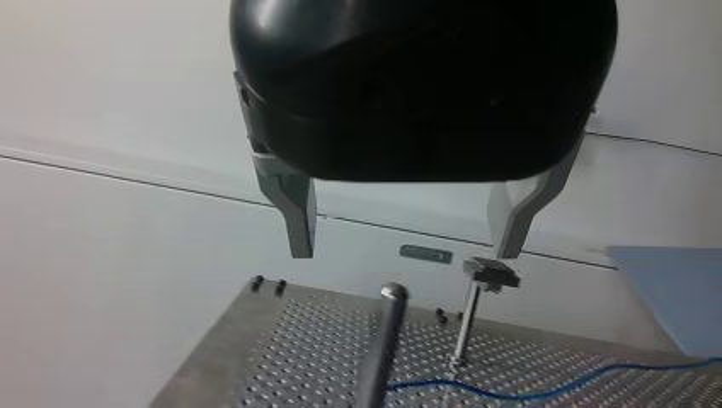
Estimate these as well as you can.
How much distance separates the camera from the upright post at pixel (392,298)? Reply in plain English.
Estimated at 192 mm.

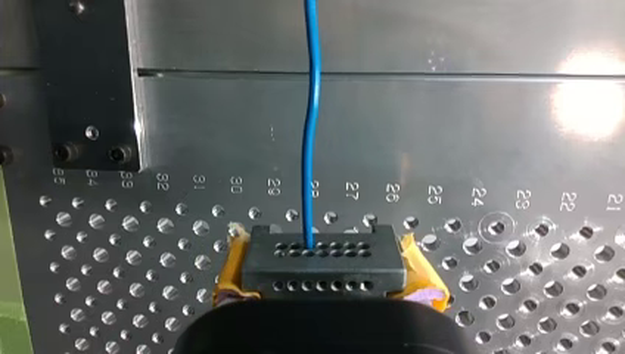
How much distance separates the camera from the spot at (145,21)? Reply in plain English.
Estimated at 214 mm.

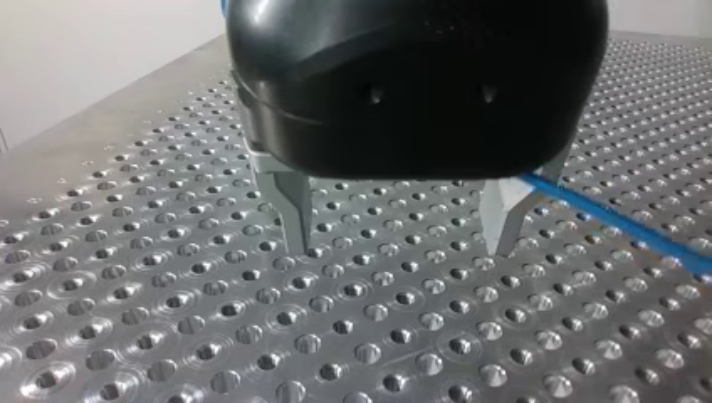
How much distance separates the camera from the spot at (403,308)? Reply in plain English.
Estimated at 186 mm.

